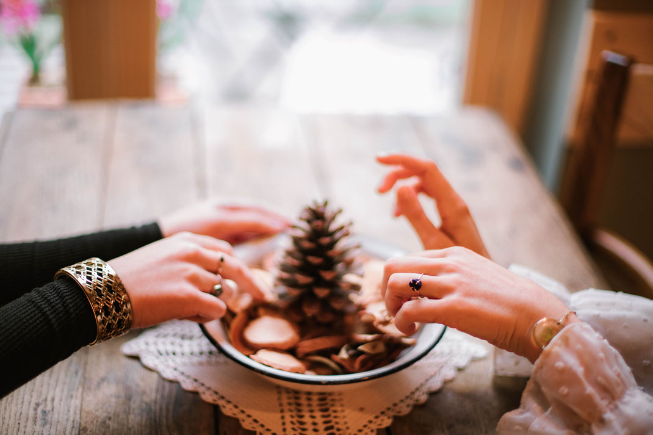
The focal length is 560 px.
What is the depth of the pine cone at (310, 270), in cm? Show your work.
Edge pixels: (323, 201), (320, 324)
Physical span ≈ 14.7 cm
Span in pixels = √((323 - 320)² + (324 - 201)²) = 123 px
Depth = focal length · physical span / span in pixels = 560 · 14.7 / 123 = 66.9 cm
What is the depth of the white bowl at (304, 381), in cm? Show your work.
Edge pixels: (200, 327), (445, 327)
Physical span ≈ 25.2 cm
Span in pixels = 445 - 200 = 245 px
Depth = focal length · physical span / span in pixels = 560 · 25.2 / 245 = 57.6 cm
